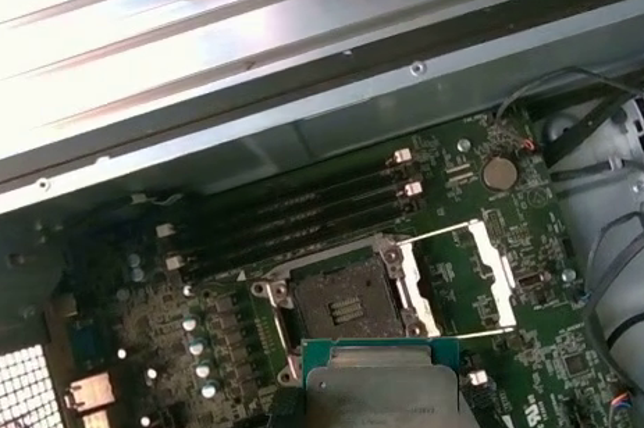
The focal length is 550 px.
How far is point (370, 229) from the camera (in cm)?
33.6
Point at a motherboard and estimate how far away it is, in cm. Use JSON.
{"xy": [427, 234], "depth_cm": 33.4}
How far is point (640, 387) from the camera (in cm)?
33.8
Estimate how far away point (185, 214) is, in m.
0.34
